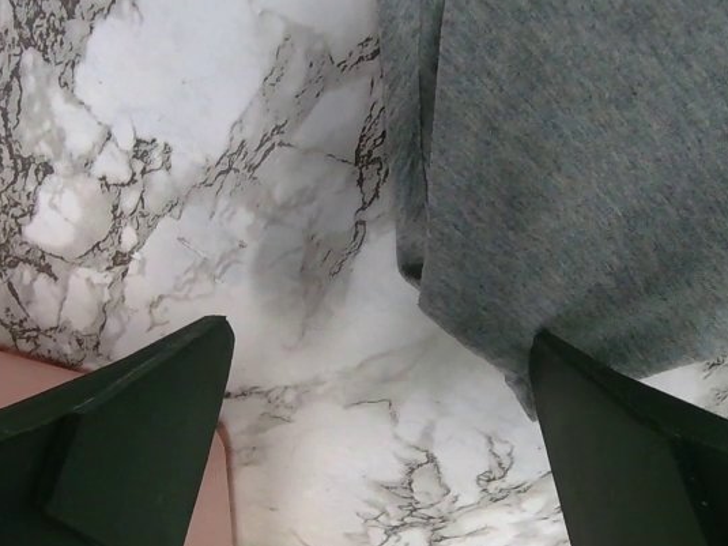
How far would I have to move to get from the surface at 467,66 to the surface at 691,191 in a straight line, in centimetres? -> ~5.7 centimetres.
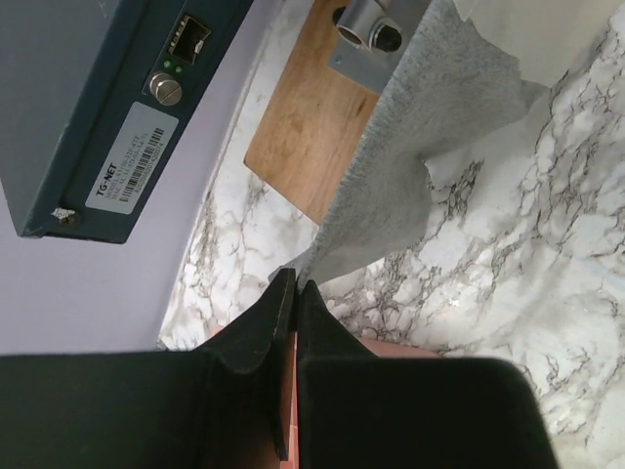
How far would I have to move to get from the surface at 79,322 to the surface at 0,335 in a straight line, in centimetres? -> ~10.2 centimetres.
